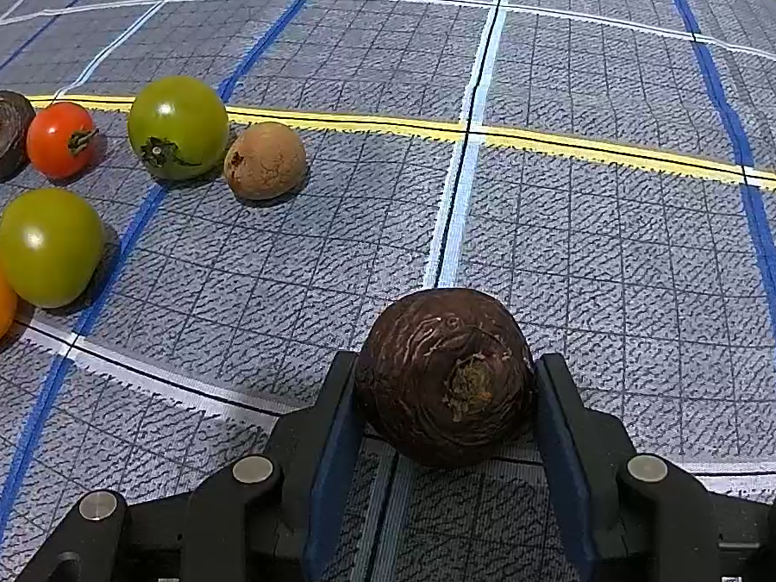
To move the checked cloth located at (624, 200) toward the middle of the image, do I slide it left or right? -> left
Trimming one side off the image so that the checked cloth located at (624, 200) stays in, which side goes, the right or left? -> left
